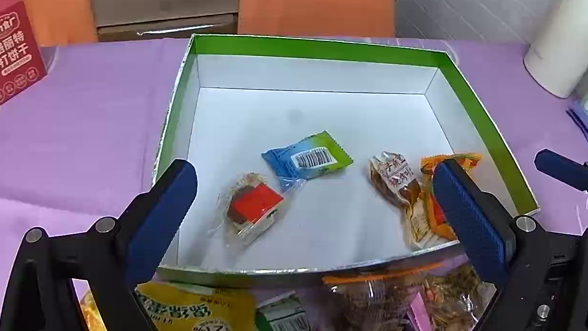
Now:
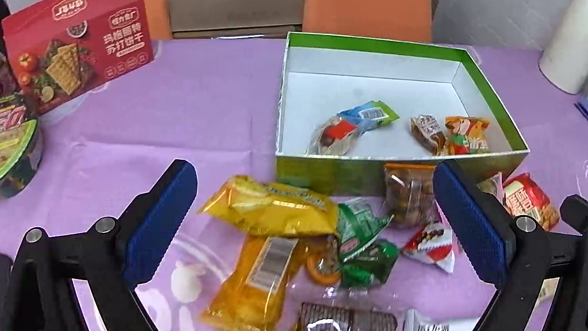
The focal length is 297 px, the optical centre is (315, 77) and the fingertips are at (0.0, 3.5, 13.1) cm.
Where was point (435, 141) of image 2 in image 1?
[405, 197]
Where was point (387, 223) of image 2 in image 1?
out of view
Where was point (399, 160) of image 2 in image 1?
[345, 268]
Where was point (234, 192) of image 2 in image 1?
[92, 319]
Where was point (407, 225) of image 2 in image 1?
out of view
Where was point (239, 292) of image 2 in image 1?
out of view
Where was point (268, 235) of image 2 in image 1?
out of view
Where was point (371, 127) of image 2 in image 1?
[312, 176]
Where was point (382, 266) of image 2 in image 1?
out of view
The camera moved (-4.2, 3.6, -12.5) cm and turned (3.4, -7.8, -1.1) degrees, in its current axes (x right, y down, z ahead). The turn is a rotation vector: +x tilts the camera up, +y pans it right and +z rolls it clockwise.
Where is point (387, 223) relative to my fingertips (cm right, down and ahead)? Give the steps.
Match in image 1: out of view, so can't triangulate
Estimated depth ≈ 23.4 cm
Right of the camera ≈ 6.4 cm
Down from the camera ≈ 12.8 cm
Offset = (right, down, depth) − fingertips = (6.4, 12.8, 23.4) − (0.0, 3.5, 13.1) = (6.4, 9.3, 10.3) cm
Between the fingers? no
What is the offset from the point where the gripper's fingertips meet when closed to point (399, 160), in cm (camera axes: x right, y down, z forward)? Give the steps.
Match in image 1: (345, 268)
Lens distortion: too large to triangulate
Estimated depth ≈ 24.8 cm
Right of the camera ≈ 7.5 cm
Down from the camera ≈ 7.3 cm
Offset = (right, down, depth) − fingertips = (7.5, 7.3, 24.8) − (0.0, 3.5, 13.1) = (7.5, 3.8, 11.7) cm
Between the fingers? no
